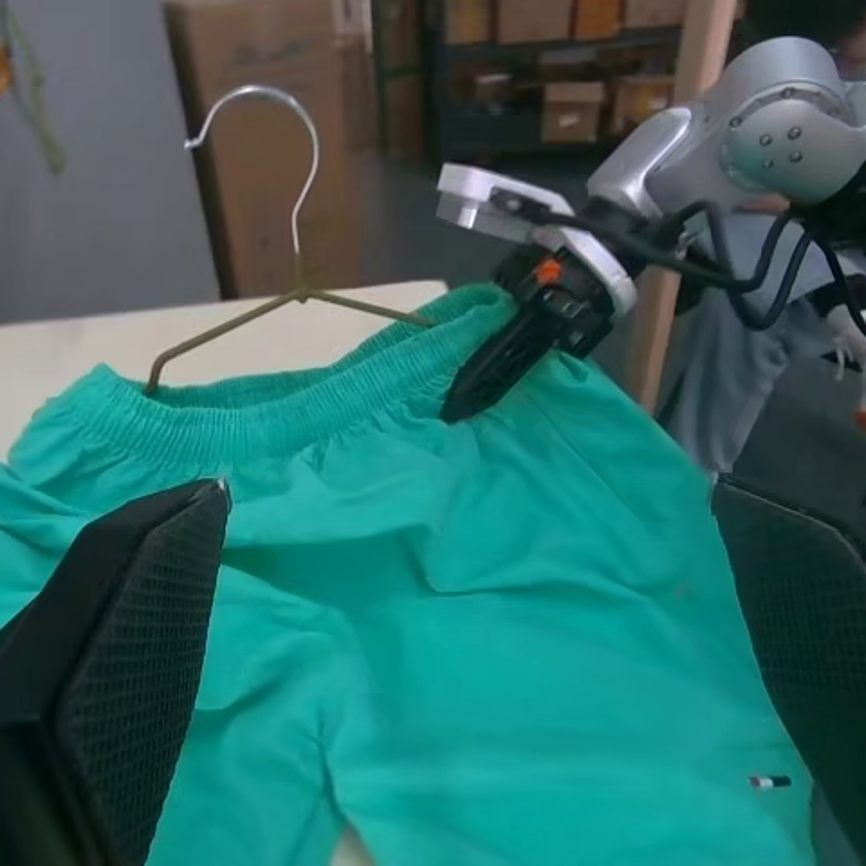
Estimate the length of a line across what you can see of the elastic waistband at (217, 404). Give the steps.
True size ≈ 18.4 cm
Opposite edges: (75, 435), (476, 349)
Size in the image = sqrt((476 - 75)^2 + (435 - 349)^2) = 410 px
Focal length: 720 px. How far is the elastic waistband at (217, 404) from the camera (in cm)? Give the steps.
Depth = focal length * true size / size in the image = 720 * 18.4 / 410 = 32.3 cm
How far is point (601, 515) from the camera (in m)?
0.330
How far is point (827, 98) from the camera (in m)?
0.293
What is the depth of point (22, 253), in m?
0.839
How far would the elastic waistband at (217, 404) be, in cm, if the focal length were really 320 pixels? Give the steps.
Depth = focal length * true size / size in the image = 320 * 18.4 / 410 = 14.4 cm
